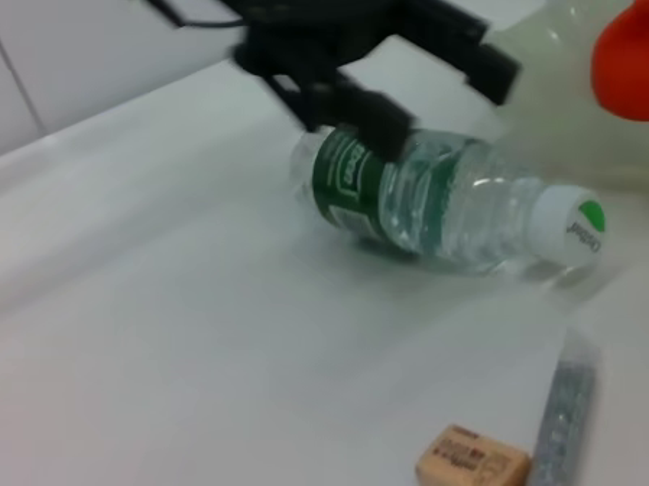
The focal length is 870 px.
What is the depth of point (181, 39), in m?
0.891
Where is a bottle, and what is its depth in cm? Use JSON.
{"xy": [454, 204], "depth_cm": 37.7}
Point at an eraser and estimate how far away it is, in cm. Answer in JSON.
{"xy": [463, 457], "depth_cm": 28.7}
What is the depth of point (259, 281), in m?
0.458
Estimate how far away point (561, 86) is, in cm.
52.2
